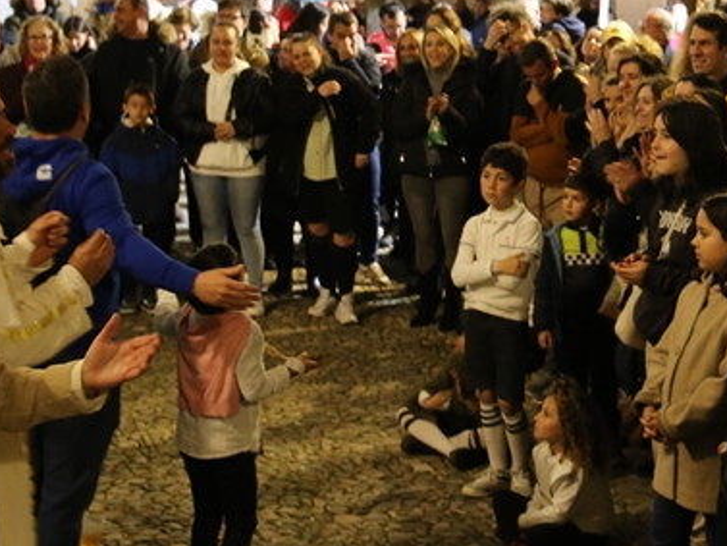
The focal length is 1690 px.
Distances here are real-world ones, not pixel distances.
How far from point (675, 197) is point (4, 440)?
2849mm

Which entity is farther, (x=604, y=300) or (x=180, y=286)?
(x=604, y=300)

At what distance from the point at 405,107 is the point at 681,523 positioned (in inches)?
205

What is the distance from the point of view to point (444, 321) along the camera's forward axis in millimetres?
10298

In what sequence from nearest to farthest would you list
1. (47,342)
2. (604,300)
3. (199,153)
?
(47,342) → (604,300) → (199,153)

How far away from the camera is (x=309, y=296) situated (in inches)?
440

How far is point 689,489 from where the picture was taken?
5.27 meters

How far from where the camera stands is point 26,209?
5.68 meters

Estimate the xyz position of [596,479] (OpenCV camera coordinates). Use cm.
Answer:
(87, 77, 631)

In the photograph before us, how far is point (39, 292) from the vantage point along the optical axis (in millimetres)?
5006

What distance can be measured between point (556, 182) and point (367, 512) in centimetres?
282

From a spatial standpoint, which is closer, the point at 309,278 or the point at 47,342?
the point at 47,342

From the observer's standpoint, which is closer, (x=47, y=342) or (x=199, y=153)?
(x=47, y=342)

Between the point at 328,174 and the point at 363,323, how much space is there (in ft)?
3.11

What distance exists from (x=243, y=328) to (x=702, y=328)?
1.51 m

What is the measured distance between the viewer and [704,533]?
5.56 meters

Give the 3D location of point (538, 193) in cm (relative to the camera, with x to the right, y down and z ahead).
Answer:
(94, -42, 900)

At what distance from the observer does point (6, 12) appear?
75.5 feet

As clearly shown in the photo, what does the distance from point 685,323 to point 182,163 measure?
6085 millimetres

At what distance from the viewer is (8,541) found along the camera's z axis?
446 centimetres

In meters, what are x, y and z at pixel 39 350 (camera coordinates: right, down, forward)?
(-0.91, 0.21, 4.91)

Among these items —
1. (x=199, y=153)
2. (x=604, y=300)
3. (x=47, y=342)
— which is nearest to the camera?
(x=47, y=342)

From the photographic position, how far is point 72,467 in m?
5.52
